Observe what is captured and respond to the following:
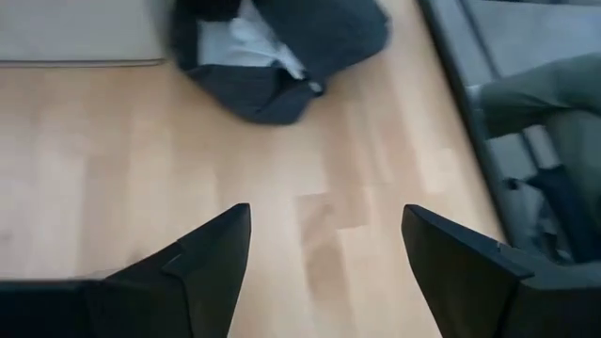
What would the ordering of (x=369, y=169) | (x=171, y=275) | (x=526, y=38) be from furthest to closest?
(x=526, y=38) → (x=369, y=169) → (x=171, y=275)

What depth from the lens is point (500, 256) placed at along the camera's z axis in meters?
0.068

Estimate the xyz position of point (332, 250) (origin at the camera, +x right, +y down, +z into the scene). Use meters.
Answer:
(0.039, 0.099, 0.372)

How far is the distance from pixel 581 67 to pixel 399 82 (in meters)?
0.752

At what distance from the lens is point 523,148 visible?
1640mm

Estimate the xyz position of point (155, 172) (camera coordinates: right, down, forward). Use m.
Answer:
(-0.171, 0.004, 0.359)

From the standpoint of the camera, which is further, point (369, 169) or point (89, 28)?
point (369, 169)

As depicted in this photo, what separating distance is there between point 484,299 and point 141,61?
0.445 meters

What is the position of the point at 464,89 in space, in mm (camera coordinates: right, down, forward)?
(267, -129, 500)

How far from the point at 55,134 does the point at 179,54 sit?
0.563 feet

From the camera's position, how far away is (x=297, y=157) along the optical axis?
16.01 inches

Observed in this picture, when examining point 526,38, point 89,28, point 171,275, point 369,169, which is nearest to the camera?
point 171,275

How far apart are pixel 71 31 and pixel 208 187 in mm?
224

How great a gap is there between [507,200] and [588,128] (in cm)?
66.9

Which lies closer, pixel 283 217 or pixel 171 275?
pixel 171 275

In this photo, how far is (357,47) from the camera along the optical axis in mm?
382

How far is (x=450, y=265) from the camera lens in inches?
3.11

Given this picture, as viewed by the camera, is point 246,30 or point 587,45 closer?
point 246,30

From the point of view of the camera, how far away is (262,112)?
1.302 feet

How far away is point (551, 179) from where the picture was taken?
0.905m

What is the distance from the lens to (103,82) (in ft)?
1.265

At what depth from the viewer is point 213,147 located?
15.21 inches

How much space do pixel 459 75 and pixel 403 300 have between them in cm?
37.3
